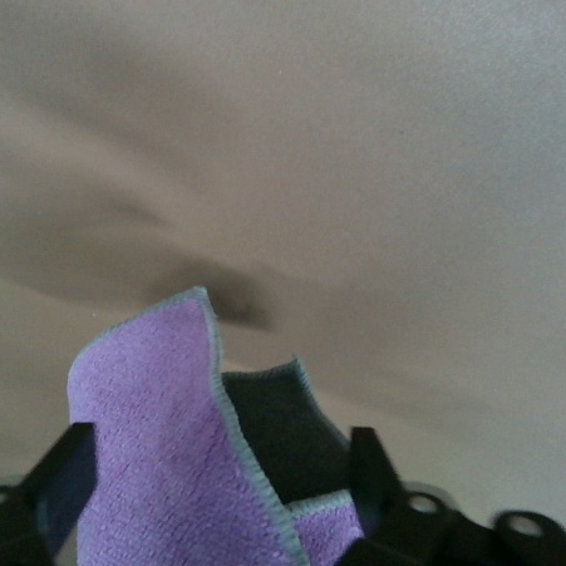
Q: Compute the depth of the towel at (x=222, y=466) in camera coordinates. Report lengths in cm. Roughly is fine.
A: About 17 cm.
